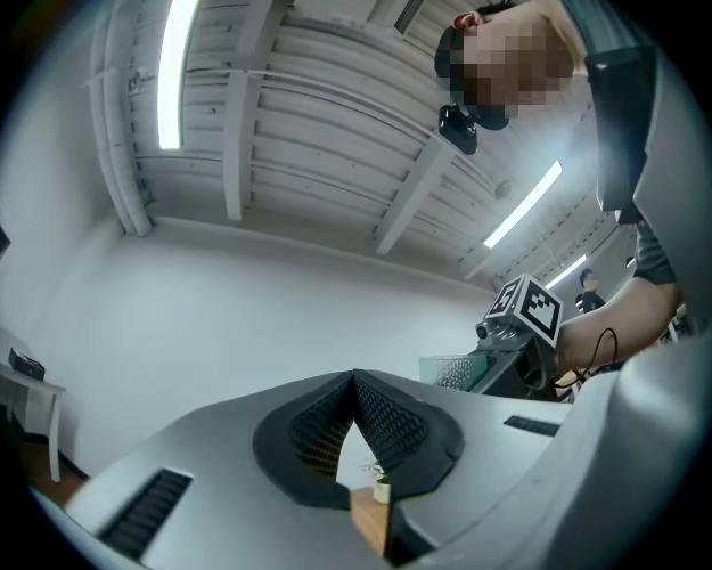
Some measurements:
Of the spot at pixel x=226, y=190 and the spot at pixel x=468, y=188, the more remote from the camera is the spot at pixel x=468, y=188.
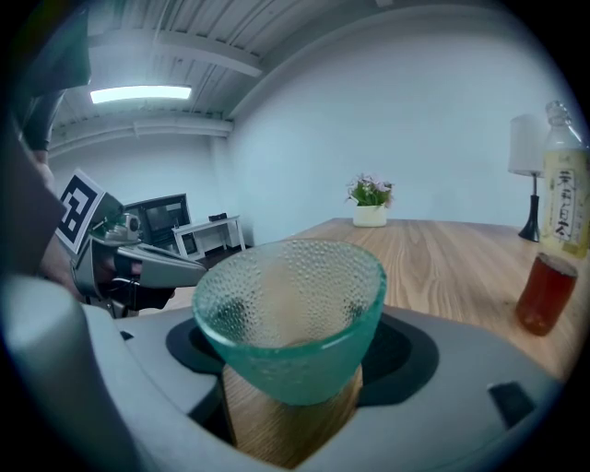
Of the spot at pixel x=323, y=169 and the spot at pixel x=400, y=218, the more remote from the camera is the spot at pixel x=323, y=169.
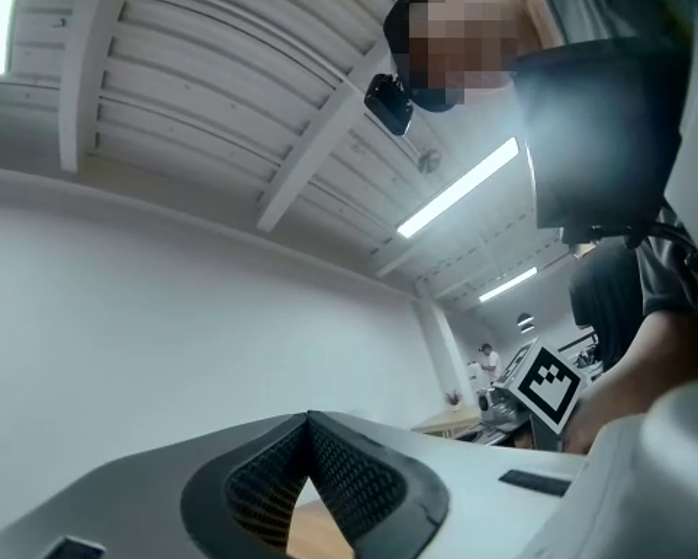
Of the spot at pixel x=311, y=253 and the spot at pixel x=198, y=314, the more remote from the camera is the spot at pixel x=311, y=253.
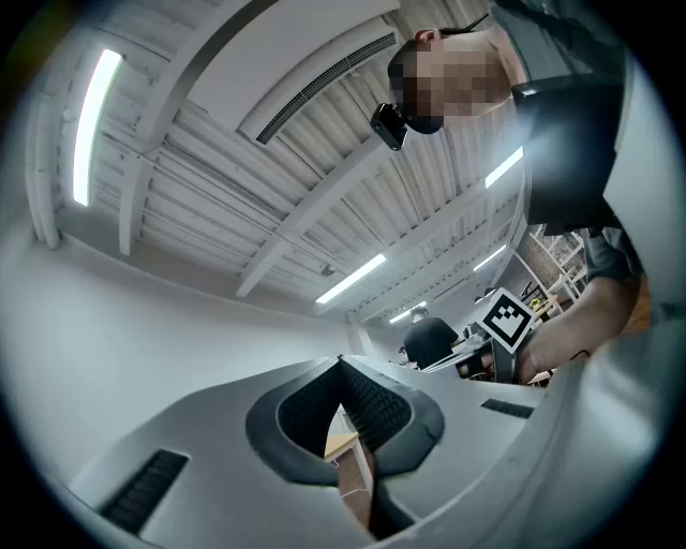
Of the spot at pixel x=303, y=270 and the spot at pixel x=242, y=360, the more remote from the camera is the spot at pixel x=303, y=270.
